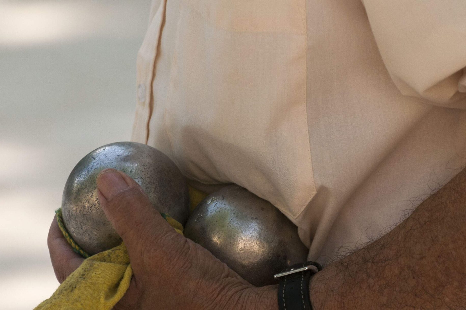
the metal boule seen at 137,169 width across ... 76 millimetres.
